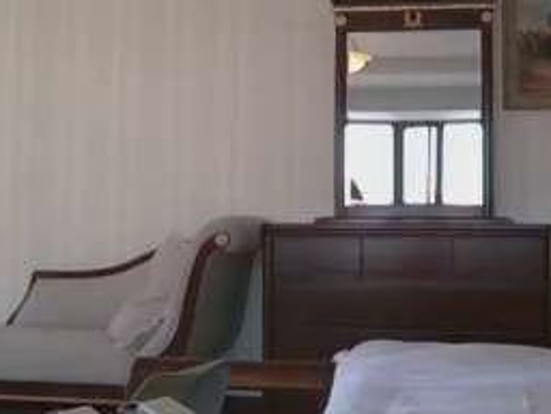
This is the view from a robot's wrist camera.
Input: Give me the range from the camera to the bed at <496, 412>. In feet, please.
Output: 3.9 feet
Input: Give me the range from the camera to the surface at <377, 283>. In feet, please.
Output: 10.7 feet
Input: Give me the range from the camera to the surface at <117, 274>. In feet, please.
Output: 12.6 feet
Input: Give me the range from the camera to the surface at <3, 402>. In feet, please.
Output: 11.2 feet
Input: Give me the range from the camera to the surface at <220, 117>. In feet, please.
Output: 12.8 feet
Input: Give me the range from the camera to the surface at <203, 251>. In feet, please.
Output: 10.3 feet
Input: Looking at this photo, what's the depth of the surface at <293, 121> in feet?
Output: 12.5 feet
